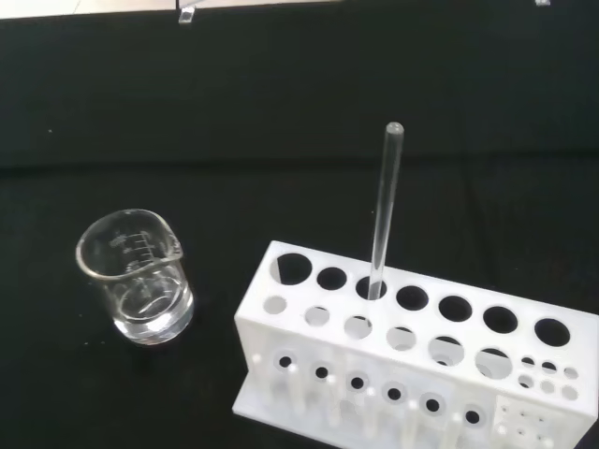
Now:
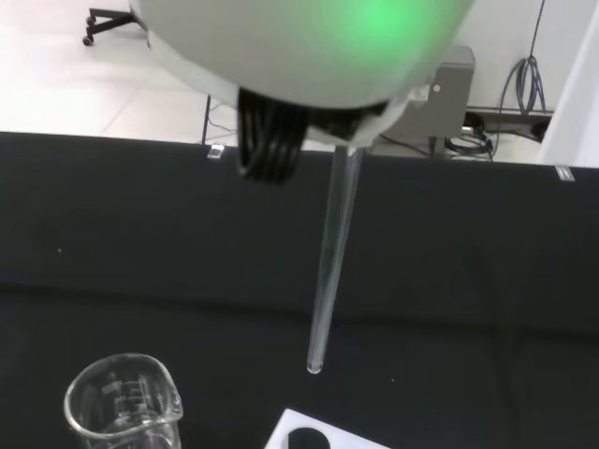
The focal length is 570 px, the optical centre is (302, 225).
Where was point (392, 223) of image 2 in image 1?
[368, 69]
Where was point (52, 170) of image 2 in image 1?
[27, 52]
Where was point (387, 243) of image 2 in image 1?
[363, 90]
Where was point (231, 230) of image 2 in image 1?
[211, 93]
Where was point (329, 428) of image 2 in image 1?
[310, 251]
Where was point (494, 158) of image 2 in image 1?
out of view
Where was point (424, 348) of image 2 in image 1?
[400, 183]
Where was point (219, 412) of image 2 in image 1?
[219, 255]
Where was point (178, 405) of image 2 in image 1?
[178, 247]
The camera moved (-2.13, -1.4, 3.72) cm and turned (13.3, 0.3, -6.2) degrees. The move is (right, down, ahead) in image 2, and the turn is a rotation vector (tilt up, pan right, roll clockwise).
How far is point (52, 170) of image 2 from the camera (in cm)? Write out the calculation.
Same point in image 1: (27, 52)
Lens distortion: small
Without the rotation = (27, 52) rotated by (-13.3, -0.3, 6.2) degrees = (49, 162)
Shift in y = 162 - 170 = -8 px, too small to triangulate
Depth ≈ 78.3 cm
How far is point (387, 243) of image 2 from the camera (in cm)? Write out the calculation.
Same point in image 1: (363, 90)
Lens distortion: small
Without the rotation = (363, 90) rotated by (-13.3, -0.3, 6.2) degrees = (365, 232)
Shift in x = 365 - 387 = -22 px
Pixels from centre = 365 - 302 = 63 px
Depth = (focal length · move right - pixels from centre · move ahead) / shift = (570 · (-2.13) - 63 · 3.72) / (-22) = (-1214.1 - 234.36) / (-22) = -1448.46 / (-22) = 65.8 cm
